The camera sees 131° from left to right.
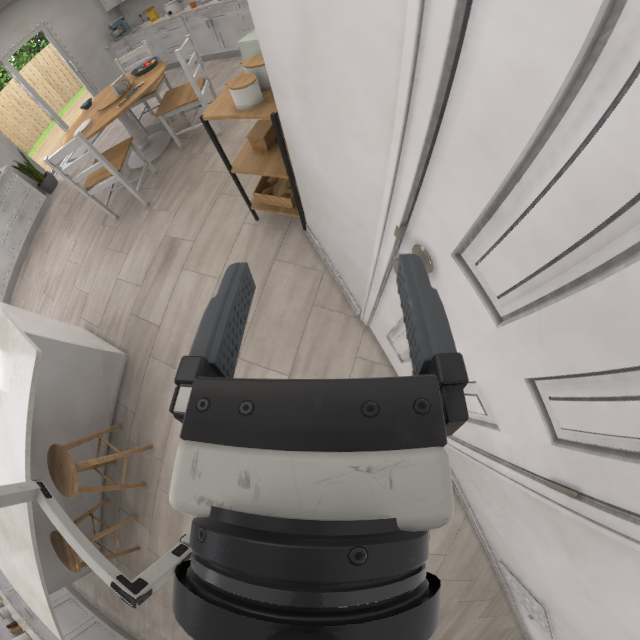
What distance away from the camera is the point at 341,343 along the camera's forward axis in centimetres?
146.7

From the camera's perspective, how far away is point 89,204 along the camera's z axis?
1997 millimetres

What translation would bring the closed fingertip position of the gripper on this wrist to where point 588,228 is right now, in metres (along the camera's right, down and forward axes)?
(0.237, -0.058, 0.028)

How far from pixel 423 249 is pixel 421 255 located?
0.045 ft

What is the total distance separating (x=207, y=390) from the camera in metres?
0.072

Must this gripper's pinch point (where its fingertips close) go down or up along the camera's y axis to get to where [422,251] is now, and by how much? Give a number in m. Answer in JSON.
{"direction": "up", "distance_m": 0.105}

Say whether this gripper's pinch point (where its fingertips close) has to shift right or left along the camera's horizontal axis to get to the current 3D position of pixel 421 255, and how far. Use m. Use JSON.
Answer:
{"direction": "right", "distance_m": 0.191}

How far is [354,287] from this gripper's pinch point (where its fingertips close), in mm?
1178

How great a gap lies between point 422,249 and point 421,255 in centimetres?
1.3

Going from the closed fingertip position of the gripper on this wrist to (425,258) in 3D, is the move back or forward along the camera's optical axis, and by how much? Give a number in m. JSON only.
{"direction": "forward", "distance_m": 0.362}

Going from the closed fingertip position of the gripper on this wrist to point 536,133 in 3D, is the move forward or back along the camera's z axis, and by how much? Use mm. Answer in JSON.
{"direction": "forward", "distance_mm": 27}

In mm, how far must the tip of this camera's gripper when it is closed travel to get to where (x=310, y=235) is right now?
1547

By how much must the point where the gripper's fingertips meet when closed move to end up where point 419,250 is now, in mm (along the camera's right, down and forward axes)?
(187, -109, 368)

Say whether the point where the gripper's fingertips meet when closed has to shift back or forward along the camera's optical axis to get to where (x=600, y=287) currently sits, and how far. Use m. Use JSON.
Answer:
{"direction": "forward", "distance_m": 0.039}

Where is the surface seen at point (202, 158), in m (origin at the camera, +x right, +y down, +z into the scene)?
(-0.970, -1.334, 1.898)

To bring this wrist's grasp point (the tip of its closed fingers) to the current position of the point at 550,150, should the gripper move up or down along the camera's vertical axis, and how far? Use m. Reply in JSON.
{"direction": "up", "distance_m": 0.130}

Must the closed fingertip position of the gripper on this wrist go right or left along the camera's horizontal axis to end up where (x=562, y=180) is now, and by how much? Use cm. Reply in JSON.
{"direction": "right", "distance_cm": 21.3}

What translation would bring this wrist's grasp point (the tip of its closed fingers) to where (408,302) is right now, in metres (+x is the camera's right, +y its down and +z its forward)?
(0.033, 0.016, -0.023)

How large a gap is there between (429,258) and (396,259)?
0.063 meters

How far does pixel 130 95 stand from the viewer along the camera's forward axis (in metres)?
1.216
